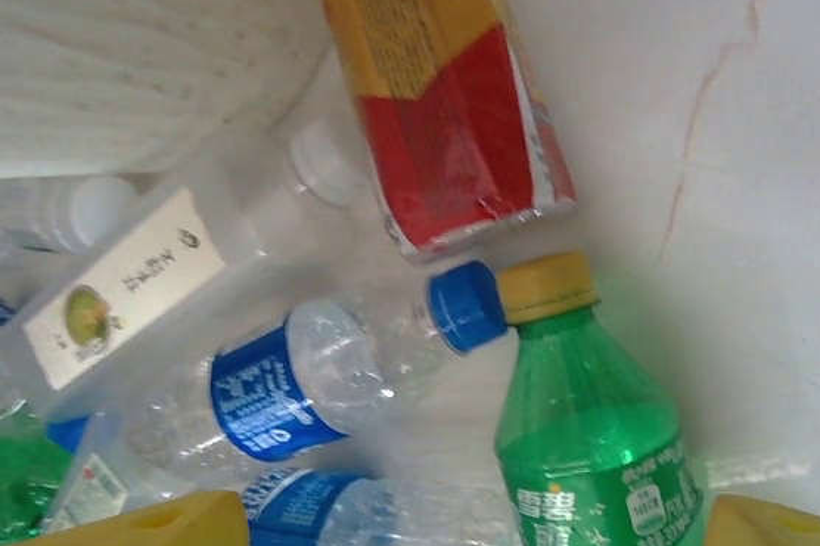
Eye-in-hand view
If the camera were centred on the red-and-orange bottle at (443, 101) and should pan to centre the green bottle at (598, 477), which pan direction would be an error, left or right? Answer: left
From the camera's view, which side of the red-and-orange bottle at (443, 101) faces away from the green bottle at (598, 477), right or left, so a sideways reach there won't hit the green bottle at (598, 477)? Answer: left
